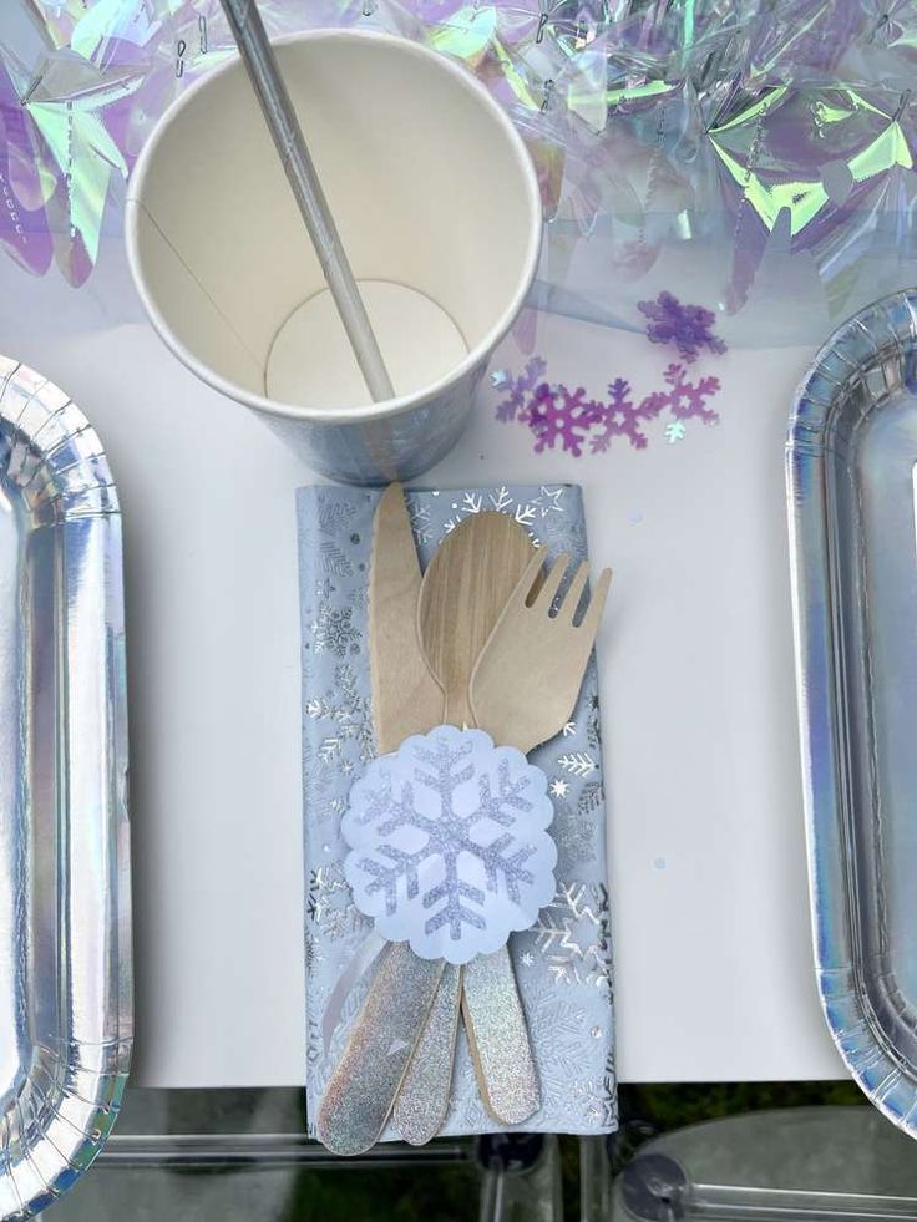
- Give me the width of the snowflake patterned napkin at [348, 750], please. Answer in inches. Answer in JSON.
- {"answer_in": 2.9}
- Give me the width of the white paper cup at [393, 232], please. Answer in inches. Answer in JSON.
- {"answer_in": 3.6}
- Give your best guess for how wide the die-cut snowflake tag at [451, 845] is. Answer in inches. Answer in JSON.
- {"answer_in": 2.2}
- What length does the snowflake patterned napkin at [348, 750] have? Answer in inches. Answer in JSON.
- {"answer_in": 6.5}
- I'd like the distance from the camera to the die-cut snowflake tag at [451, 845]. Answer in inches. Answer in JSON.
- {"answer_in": 17.6}
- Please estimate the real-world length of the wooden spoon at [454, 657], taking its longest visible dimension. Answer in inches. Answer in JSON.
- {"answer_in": 5.9}
